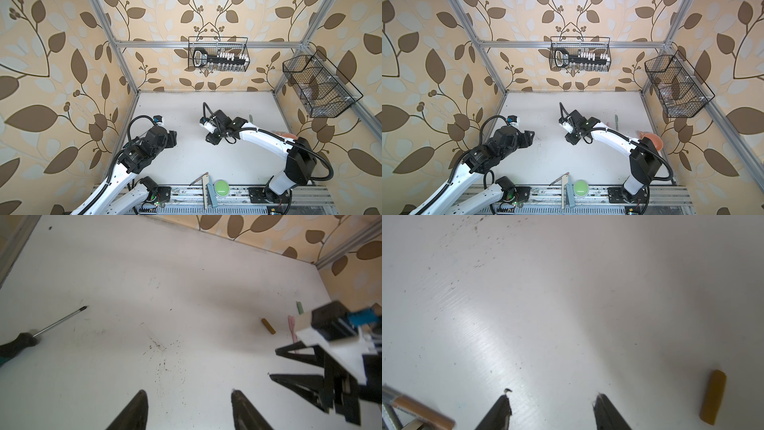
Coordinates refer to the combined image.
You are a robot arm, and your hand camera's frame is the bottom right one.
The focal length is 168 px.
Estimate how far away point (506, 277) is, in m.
0.221
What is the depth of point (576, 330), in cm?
21.3
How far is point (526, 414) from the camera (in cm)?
21.2
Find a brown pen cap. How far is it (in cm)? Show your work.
Location: (712, 397)
Edge pixels: (706, 422), (720, 371)
Size in pixels = √((720 − 706)² + (422 − 371)²) = 53 px
Physical size ≈ 5.9 cm
Depth = focal length × physical size ÷ size in pixels = 168 × 5.9 ÷ 53 = 18.7 cm
